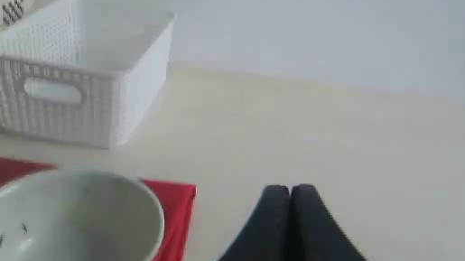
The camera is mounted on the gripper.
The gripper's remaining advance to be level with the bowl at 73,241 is 18 cm.
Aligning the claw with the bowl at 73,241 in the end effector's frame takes 16 cm to the left and 15 cm down.
